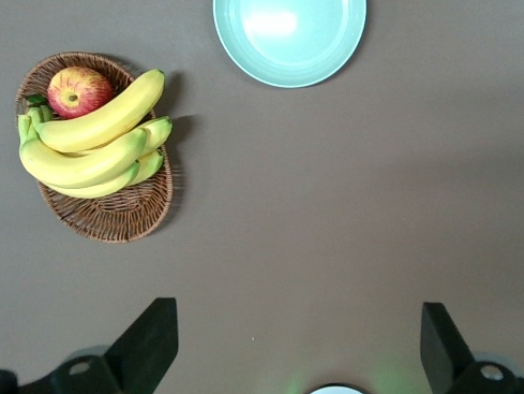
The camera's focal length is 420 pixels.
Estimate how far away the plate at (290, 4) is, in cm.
54.7
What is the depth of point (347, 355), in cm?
69.3
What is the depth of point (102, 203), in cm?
63.5
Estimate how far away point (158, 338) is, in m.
0.13
